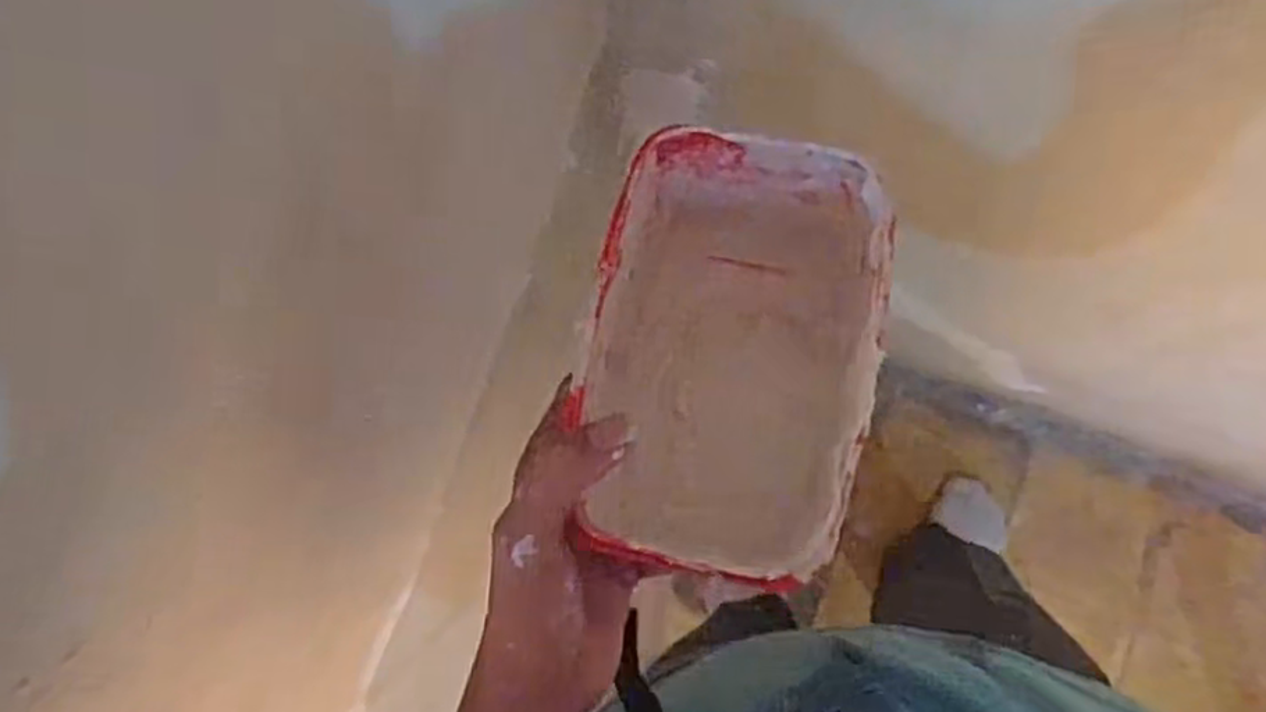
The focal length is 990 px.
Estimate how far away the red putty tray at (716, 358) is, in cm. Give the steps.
Endpoints: (765, 138), (701, 574)
Real size ≈ 17.1 cm
Apparent size = √((765 − 701)² + (574 − 138)²) = 441 px
Depth = focal length × real size / apparent size = 990 × 17.1 / 441 = 38.4 cm
